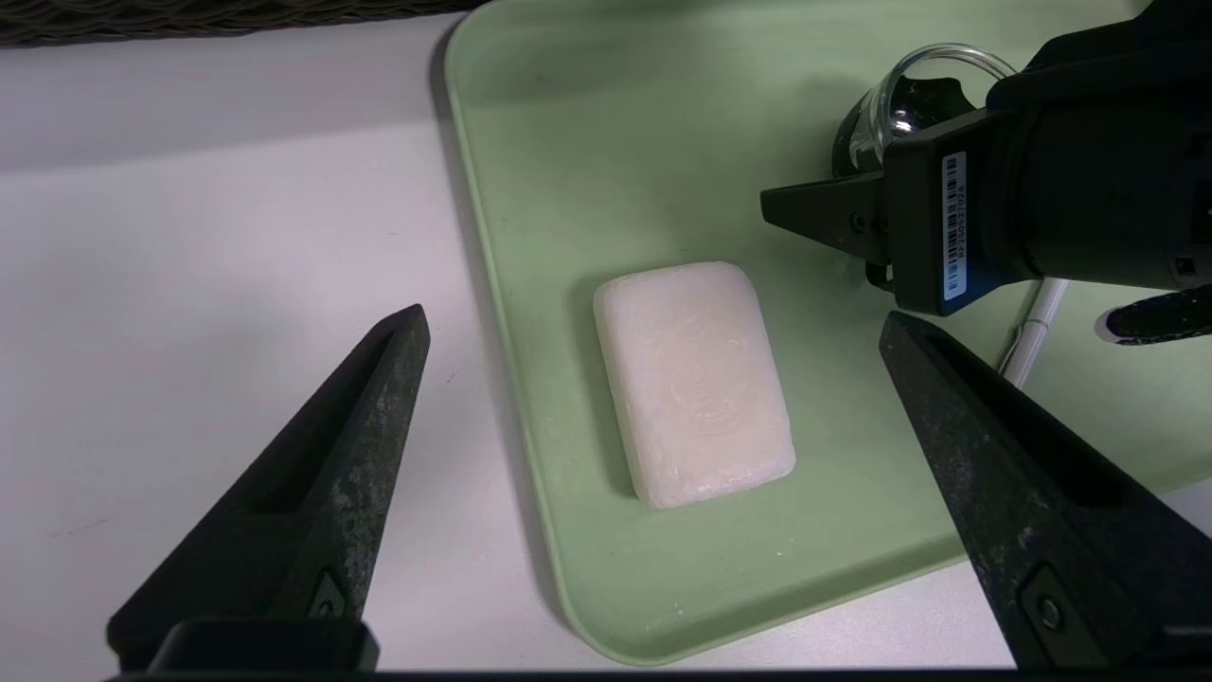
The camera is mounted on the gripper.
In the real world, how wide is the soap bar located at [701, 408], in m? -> 0.062m
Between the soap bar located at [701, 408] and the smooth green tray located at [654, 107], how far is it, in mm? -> 138mm
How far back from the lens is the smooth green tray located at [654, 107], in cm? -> 27.0cm
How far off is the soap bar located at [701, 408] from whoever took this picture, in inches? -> 8.6in
